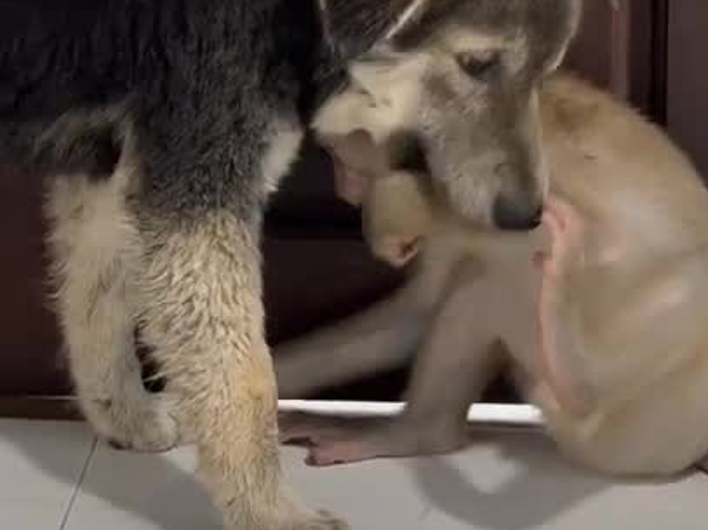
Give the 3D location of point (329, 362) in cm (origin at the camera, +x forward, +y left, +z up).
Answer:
(316, 4, -15)

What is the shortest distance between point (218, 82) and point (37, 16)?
0.25m

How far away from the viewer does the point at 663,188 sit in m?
2.86

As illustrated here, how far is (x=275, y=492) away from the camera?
107 inches

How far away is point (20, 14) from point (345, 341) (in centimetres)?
83

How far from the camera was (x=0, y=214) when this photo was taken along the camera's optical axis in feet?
10.3

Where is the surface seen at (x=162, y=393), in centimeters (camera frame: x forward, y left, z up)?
(316, 29, -20)

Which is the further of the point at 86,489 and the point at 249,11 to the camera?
the point at 86,489

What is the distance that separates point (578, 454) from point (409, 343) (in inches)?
12.6

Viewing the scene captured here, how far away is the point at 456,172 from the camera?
2.69m

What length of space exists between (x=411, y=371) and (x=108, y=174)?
58cm

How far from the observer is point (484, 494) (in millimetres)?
2970

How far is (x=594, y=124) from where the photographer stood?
2.85 m

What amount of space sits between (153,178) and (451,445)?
0.73 metres

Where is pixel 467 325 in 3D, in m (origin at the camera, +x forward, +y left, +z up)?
(2.99, -0.16, -0.09)

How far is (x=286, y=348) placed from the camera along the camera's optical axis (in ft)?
10.4

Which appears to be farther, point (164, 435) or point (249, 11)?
point (164, 435)

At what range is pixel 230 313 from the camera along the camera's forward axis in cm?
263

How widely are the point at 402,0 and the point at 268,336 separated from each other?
0.90 meters

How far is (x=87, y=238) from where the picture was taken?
2.94 meters
